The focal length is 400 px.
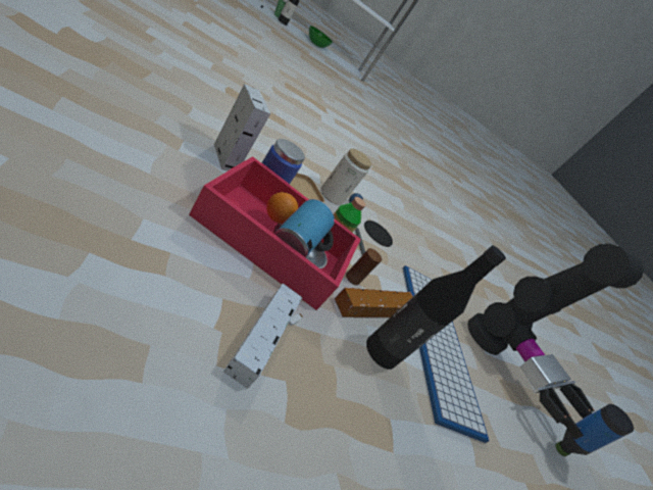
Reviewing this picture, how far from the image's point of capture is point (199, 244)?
70.8cm

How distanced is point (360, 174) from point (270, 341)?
0.584 meters

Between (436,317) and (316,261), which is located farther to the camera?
(316,261)

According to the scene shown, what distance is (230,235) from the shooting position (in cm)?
73.8

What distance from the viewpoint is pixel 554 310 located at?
36.67 inches

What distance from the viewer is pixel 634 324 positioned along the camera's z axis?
6.873 ft

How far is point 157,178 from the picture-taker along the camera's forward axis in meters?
0.766

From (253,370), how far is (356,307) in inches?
11.27

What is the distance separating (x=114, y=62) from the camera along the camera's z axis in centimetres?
96.7

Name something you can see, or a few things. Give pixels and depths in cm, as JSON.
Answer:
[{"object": "keyboard", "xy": [448, 376], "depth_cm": 82.7}, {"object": "can", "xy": [306, 227], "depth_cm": 72.9}, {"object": "box", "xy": [241, 128], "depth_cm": 85.8}]

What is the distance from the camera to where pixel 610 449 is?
40.75 inches

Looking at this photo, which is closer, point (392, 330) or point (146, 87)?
point (392, 330)

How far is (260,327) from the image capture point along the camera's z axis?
605mm

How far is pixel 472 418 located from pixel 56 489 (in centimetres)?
68.0

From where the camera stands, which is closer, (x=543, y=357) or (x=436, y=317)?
(x=436, y=317)

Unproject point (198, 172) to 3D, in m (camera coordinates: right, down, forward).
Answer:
(-0.274, -0.156, 0.854)

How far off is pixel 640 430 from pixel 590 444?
1.989ft

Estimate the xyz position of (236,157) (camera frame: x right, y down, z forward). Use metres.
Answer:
(-0.203, -0.196, 0.899)
